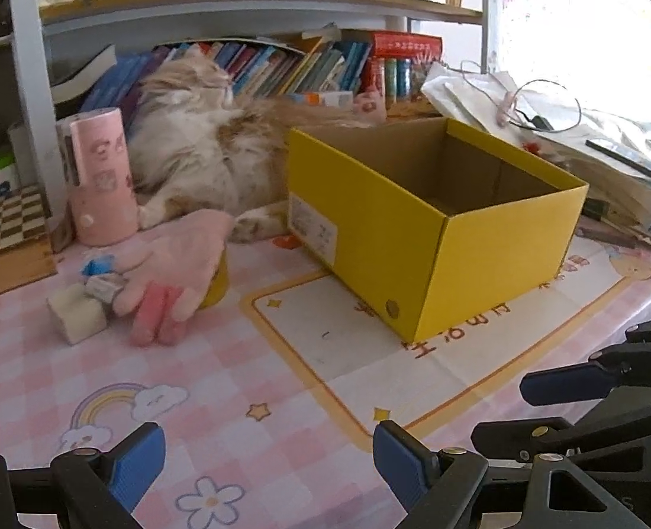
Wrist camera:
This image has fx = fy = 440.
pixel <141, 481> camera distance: 10.2 centimetres
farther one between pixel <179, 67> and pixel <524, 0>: Pixel <524, 0>
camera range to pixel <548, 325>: 38.5 centimetres
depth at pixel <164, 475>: 23.3 centimetres
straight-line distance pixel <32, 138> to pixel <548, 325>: 70.5 centimetres
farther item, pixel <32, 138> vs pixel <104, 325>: Pixel <32, 138>
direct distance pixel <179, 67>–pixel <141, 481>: 60.6 centimetres
